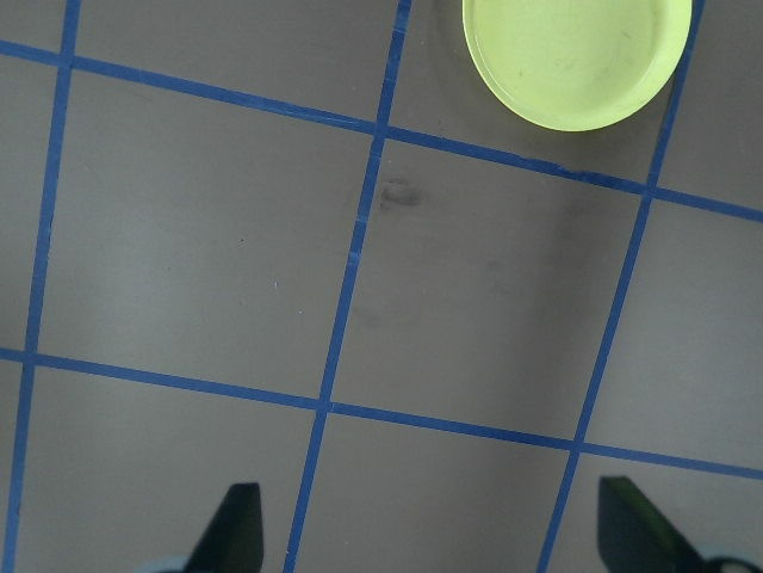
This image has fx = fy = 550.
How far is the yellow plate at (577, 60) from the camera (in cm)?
44.9
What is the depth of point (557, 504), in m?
0.52
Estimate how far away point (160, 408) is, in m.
0.47
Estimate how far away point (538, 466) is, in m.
0.51
